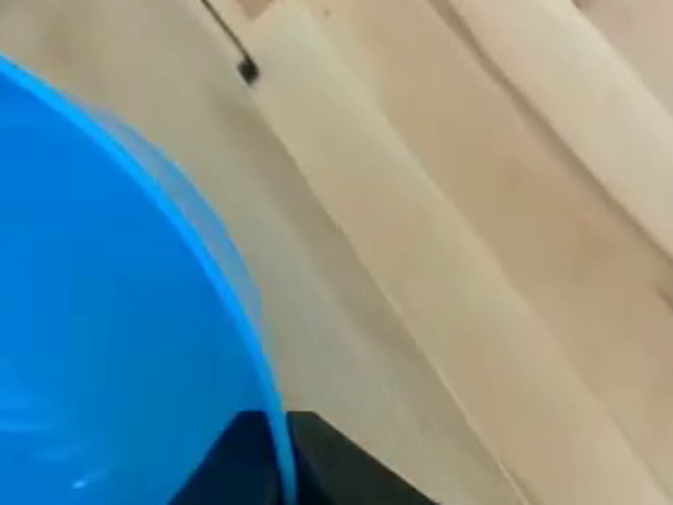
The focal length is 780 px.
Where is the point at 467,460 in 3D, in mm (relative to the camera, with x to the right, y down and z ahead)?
(31, 50, 192)

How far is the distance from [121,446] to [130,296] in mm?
29

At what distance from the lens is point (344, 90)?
1.217 feet

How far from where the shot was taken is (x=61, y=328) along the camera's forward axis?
137mm

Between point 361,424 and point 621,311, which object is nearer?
point 361,424

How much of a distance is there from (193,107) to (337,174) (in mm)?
147

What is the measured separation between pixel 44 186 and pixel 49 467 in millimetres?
54

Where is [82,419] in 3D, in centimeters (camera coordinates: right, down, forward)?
(-4.7, 3.1, 14.0)

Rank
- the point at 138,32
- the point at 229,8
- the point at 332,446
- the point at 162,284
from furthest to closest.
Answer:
the point at 229,8
the point at 138,32
the point at 162,284
the point at 332,446

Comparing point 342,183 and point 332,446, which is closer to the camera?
point 332,446

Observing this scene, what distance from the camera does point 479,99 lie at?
35.8cm

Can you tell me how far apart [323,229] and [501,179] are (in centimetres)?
15.9

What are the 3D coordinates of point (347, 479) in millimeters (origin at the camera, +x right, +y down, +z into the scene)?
(1, 24, 82)

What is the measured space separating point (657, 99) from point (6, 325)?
0.945 ft

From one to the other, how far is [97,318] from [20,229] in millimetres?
21

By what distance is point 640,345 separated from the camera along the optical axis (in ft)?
1.074

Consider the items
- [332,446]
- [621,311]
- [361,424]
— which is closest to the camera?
[332,446]

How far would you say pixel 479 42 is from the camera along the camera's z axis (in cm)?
36.2

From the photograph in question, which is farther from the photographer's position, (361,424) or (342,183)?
(342,183)

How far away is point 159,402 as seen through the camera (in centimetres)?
13.5

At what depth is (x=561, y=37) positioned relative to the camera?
35.6 centimetres

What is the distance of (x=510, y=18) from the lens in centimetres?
36.2

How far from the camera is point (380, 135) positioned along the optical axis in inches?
14.32
